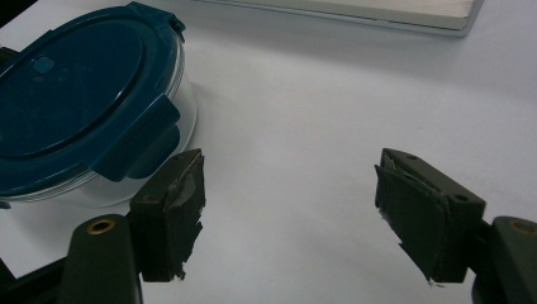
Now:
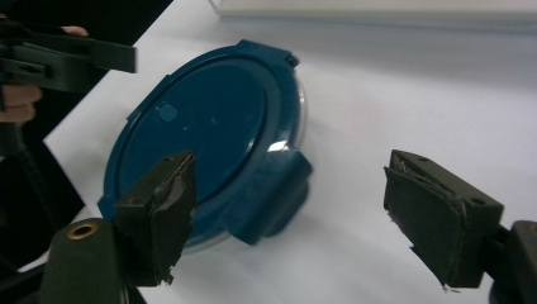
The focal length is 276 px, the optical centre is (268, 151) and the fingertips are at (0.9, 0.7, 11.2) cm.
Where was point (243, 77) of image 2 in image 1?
[126, 35]
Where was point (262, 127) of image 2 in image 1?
[135, 79]
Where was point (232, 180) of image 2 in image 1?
[99, 124]
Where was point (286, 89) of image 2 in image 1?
[165, 47]
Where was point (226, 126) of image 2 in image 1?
[100, 76]
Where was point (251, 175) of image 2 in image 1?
[116, 119]
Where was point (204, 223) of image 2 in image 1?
[61, 163]
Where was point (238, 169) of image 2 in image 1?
[105, 114]
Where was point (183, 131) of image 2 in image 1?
[57, 81]
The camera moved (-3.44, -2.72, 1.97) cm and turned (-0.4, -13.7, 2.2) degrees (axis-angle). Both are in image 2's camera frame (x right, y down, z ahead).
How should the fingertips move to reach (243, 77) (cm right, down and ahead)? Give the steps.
Match in image 1: (126, 35)
Lens distortion: small
Corrected for the turn = (126, 35) rotated by (0.4, 13.7, -2.2) degrees = (197, 47)
Parallax in x = 197 − 243 = -46 px
Pixels from centre = 197 − 268 = -71 px
Depth = (focal length × move right − pixels from centre × move ahead) ÷ parallax = (276 × (-3.44) − (-71) × 1.97) ÷ (-46) = (-949.44 − (-139.87)) ÷ (-46) = -809.57 ÷ (-46) = 17.6 cm
Right of the camera = (x − centre x) × depth ÷ focal length = (243 − 268) × 17.6 ÷ 276 = -1.6 cm
Down from the camera = (y − centre y) × depth ÷ focal length = (77 − 151) × 17.6 ÷ 276 = -4.7 cm
Offset = (right, down, depth) − fingertips = (-1.6, -4.7, 17.6) − (0.9, 0.7, 11.2) = (-2.5, -5.4, 6.4) cm
Between the fingers? no
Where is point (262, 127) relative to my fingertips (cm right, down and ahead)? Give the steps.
Match in image 1: (135, 79)
Lens distortion: small
Corrected for the turn = (135, 79) rotated by (0.4, 13.7, -2.2) degrees = (207, 86)
Parallax in x = 207 − 262 = -55 px
Pixels from centre = 207 − 268 = -61 px
Depth = (focal length × move right − pixels from centre × move ahead) ÷ parallax = (276 × (-3.44) − (-61) × 1.97) ÷ (-55) = (-949.44 − (-120.17)) ÷ (-55) = -829.27 ÷ (-55) = 15.1 cm
Right of the camera = (x − centre x) × depth ÷ focal length = (262 − 268) × 15.1 ÷ 276 = -0.3 cm
Down from the camera = (y − centre y) × depth ÷ focal length = (127 − 151) × 15.1 ÷ 276 = -1.3 cm
Offset = (right, down, depth) − fingertips = (-0.3, -1.3, 15.1) − (0.9, 0.7, 11.2) = (-1.2, -2.0, 3.9) cm
Between the fingers? no
